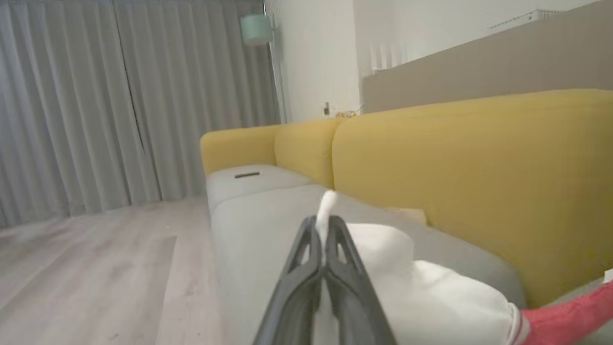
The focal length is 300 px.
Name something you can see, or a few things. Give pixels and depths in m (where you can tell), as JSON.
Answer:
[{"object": "garment", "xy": [451, 316]}, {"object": "yellow backrest", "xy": [494, 173], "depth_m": 0.667}]

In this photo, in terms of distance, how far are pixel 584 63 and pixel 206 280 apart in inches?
61.00

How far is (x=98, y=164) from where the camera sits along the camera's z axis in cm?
315.5

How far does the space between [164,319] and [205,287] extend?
22.6 centimetres

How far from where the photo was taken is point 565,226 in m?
0.540

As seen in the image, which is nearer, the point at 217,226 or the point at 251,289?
the point at 251,289

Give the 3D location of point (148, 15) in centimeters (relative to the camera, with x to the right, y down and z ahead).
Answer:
(-159.6, -158.2, 319.7)

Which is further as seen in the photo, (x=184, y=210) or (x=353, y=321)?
(x=184, y=210)

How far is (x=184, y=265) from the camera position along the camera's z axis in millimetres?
1582

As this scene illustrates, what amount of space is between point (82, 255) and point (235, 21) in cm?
278.4

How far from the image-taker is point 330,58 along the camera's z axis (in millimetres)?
2150

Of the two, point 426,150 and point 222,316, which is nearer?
point 426,150

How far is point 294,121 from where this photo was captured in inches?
123.99

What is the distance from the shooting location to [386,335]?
0.192ft

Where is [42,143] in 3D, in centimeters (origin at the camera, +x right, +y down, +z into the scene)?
(-257.9, -28.4, 300.2)

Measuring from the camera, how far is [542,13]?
902 millimetres

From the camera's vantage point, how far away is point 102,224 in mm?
2627

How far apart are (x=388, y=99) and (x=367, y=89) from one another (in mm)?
209
